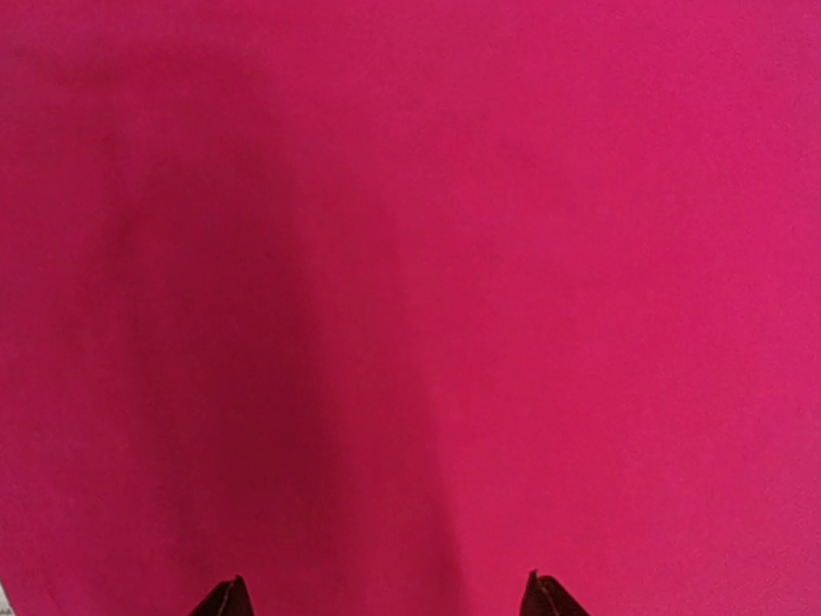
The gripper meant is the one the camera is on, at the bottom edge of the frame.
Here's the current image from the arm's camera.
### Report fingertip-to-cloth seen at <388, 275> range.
Looks like 0.085 m.

